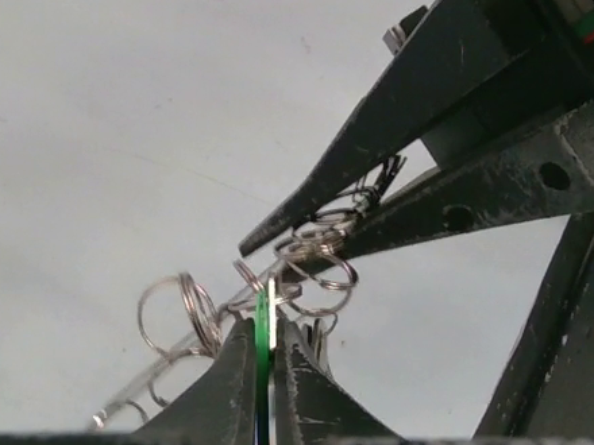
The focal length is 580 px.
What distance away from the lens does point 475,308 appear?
42.6cm

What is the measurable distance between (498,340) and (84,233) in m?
0.323

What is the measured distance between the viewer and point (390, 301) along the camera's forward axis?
428 millimetres

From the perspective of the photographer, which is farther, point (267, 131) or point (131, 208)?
point (267, 131)

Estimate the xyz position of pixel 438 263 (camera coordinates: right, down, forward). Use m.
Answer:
(0.107, 0.032, 0.444)

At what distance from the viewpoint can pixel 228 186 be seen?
1.566 feet

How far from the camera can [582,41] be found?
5.06 inches

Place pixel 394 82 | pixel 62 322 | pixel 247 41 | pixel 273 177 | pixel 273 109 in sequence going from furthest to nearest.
pixel 247 41 > pixel 273 109 > pixel 273 177 > pixel 62 322 > pixel 394 82

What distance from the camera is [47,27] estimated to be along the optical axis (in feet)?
1.871

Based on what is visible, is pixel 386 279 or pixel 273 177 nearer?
pixel 386 279

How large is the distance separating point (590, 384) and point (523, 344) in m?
0.050

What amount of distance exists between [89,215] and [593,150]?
40.5 cm

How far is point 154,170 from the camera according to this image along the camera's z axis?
0.485m

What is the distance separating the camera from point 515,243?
0.455 meters

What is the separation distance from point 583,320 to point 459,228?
0.310m

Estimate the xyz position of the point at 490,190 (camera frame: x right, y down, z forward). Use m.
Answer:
(0.049, -0.008, 0.149)

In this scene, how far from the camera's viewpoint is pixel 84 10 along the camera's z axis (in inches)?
23.00

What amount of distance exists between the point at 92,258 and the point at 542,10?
38.5 centimetres

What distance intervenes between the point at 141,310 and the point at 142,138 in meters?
0.161

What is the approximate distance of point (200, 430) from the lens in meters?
0.077

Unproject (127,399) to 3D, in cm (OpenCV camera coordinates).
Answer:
(-11.6, 12.1, 38.5)

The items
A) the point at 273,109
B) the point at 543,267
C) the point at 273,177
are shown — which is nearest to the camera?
the point at 543,267

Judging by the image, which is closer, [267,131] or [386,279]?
[386,279]
